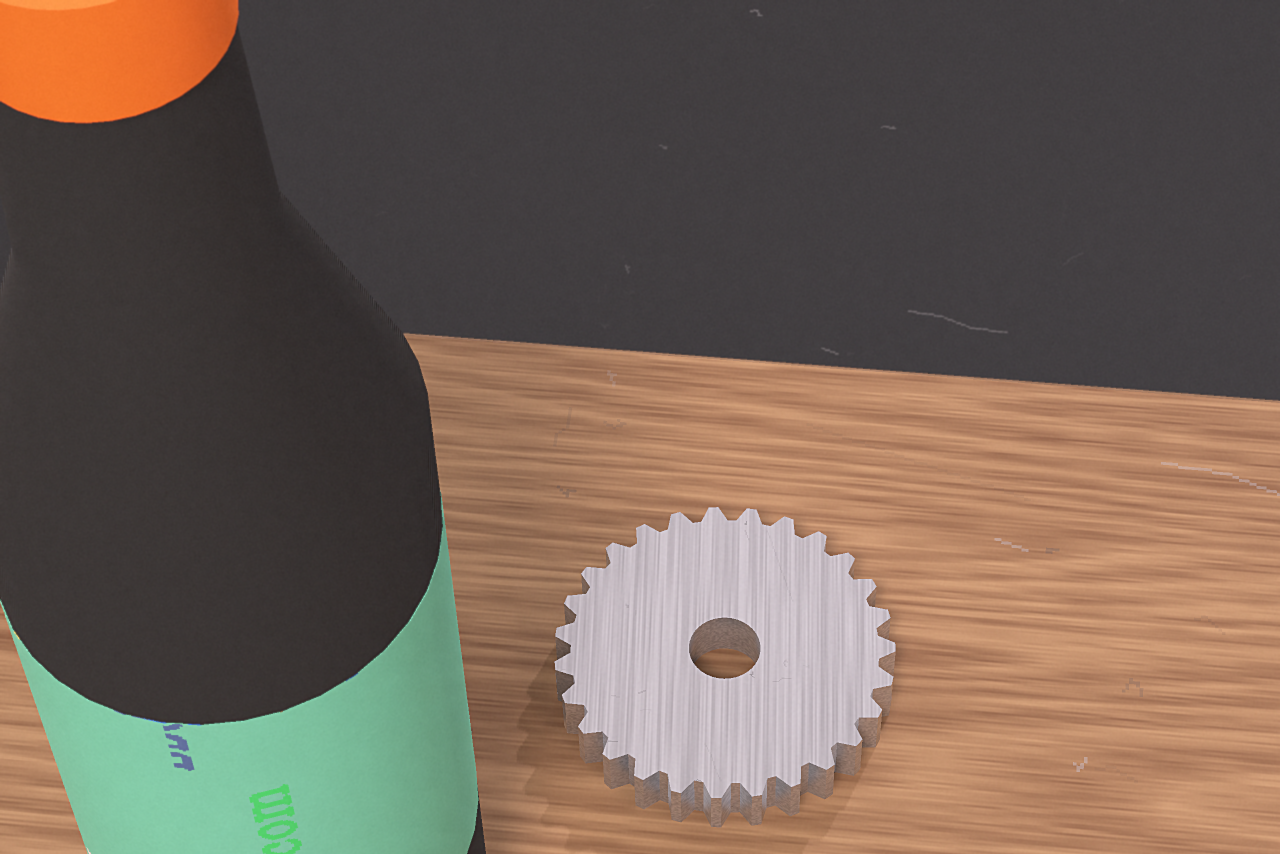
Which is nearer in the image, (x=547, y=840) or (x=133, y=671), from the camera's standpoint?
(x=133, y=671)

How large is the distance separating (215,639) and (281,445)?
2.8 centimetres

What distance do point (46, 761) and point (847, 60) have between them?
97.1 cm

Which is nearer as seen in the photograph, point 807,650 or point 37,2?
point 37,2

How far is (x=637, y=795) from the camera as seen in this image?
0.515 meters

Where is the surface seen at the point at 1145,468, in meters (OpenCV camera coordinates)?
(0.091, 0.007, 0.556)

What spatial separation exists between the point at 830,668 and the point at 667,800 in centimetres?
3.5

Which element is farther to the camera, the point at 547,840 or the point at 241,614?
the point at 547,840

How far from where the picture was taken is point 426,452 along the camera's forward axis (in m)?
0.392

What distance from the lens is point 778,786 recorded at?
512 millimetres

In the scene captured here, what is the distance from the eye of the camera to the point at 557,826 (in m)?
0.516

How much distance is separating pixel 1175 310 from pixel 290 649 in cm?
101.4

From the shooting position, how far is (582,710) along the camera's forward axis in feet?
1.705

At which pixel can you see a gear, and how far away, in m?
(702, 717), 0.516 m

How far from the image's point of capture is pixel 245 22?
4.823 feet

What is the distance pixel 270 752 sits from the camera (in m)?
0.404

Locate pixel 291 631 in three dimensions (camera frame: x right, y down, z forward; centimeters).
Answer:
(-4.3, 2.5, 38.4)

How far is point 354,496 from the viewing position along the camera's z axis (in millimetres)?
379
